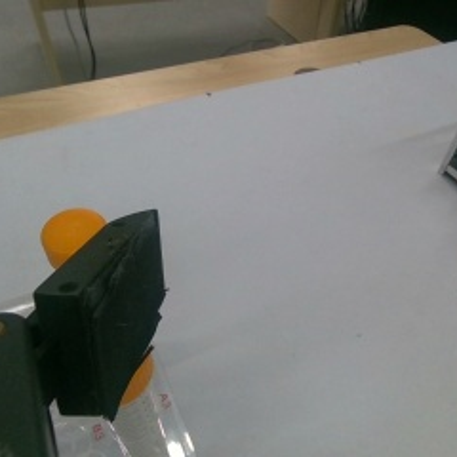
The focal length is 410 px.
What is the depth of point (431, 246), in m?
0.307
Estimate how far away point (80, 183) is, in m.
0.314
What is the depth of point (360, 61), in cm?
53.9
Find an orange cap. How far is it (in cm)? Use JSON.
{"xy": [75, 223], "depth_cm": 13.5}
